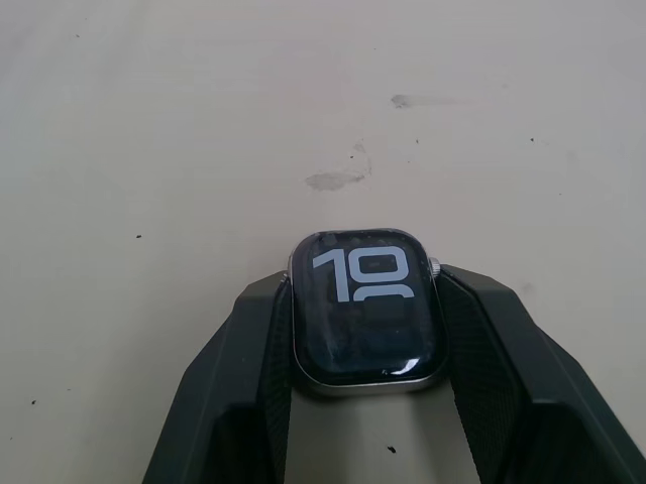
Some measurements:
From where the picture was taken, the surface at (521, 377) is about 6 cm away.
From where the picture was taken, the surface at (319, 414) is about 9 cm away.
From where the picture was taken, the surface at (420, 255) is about 10 cm away.
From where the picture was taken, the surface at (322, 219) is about 12 cm away.
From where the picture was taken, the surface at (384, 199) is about 13 cm away.
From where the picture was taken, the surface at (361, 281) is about 9 cm away.
